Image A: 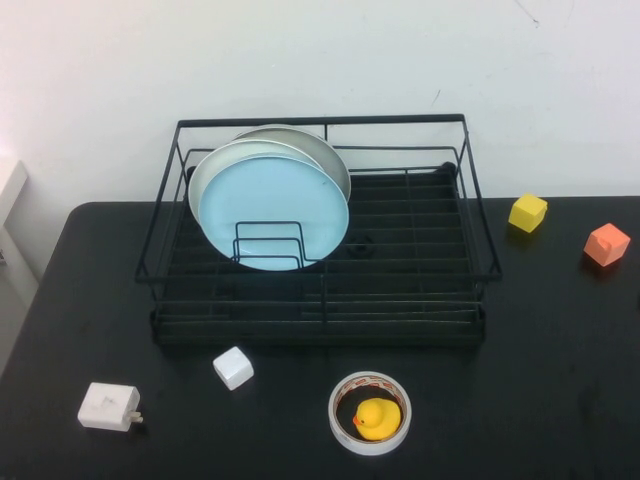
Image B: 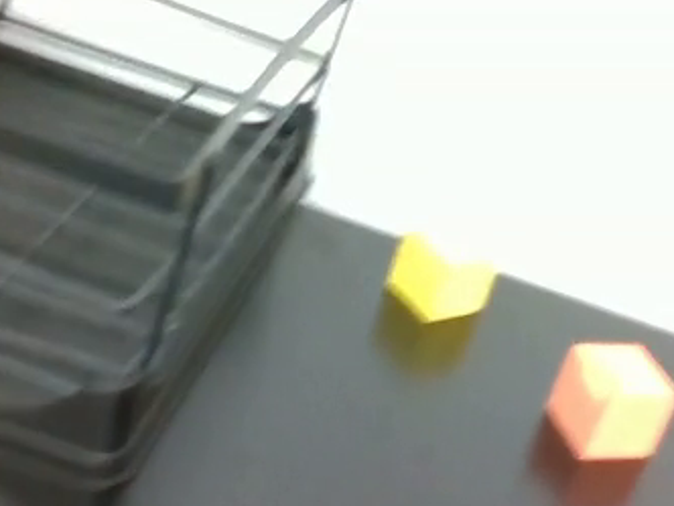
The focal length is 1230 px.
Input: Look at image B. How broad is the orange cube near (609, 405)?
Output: 56 millimeters
